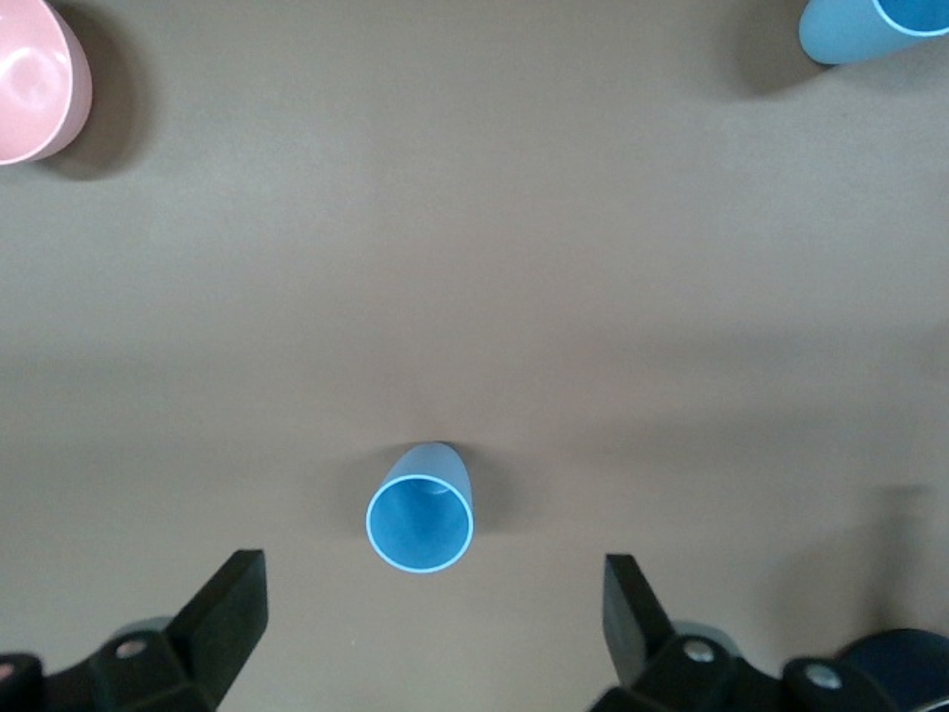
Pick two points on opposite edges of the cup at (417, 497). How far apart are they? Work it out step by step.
Real size ≈ 10.0 cm
Edges: (413, 449), (424, 573)
Size in the image = √((424 − 413)² + (573 − 449)²) = 124 px
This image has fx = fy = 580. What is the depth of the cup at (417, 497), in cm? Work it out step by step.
Distance = focal length × real size ÷ size in the image = 580 × 10.0 ÷ 124 = 46.8 cm
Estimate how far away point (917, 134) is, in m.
0.453
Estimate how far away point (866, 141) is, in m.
0.455
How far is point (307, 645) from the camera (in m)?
0.566
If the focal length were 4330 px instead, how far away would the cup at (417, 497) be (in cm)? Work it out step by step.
Distance = focal length × real size ÷ size in the image = 4330 × 10.0 ÷ 124 = 349.2 cm
